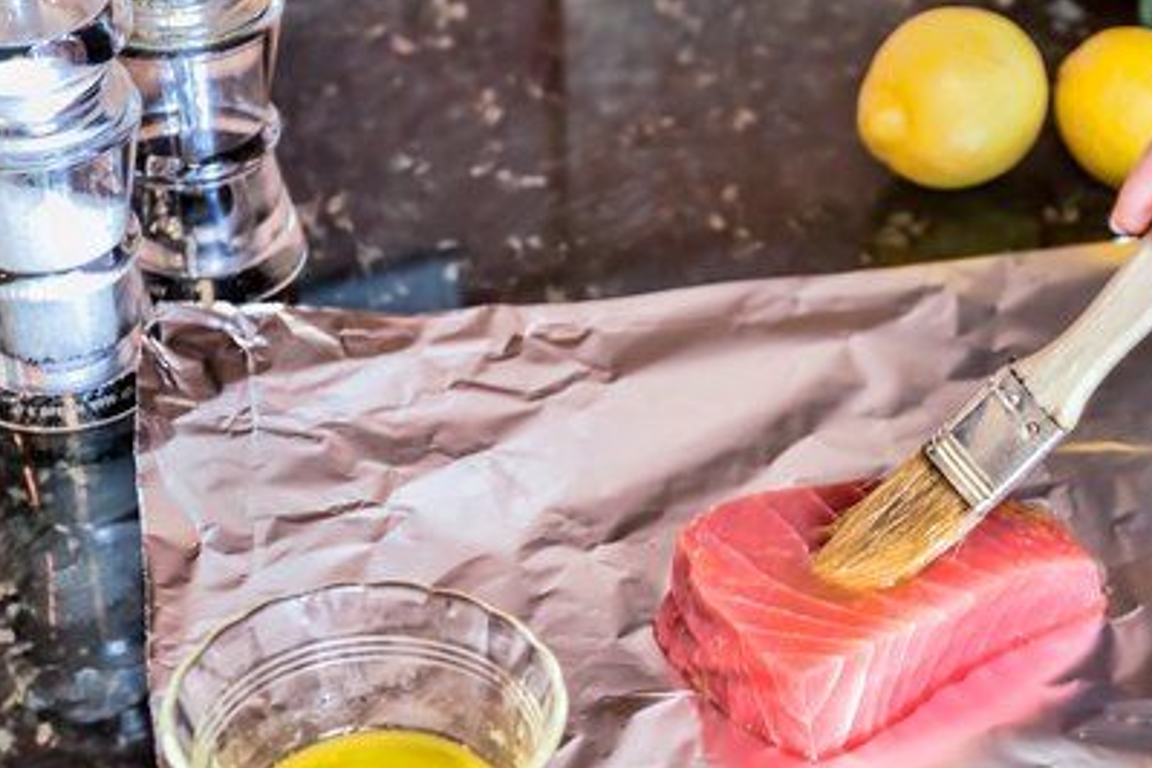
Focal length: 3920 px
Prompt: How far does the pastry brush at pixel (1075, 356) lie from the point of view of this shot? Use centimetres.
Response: 102.6 cm.

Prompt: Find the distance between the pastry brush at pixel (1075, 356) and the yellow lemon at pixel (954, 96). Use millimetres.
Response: 192 mm.

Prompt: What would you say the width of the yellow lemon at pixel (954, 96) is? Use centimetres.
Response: 6.1 cm.

